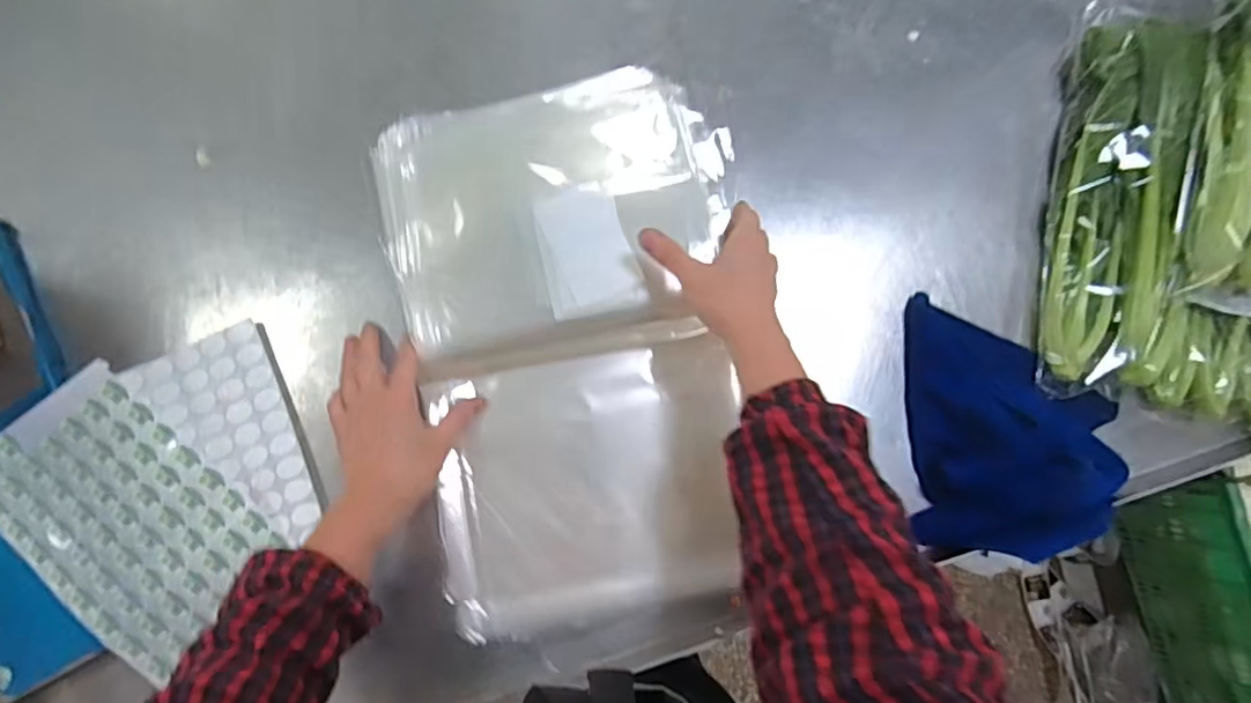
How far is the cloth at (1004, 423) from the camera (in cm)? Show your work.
Edges: (935, 304), (935, 560)
True span ≈ 19.8 cm
Span in pixels = 560 − 304 = 256 px
Focal length ≈ 640 px
Distance from the camera = focal length × true span / span in pixels = 640 × 19.8 / 256 = 49.5 cm
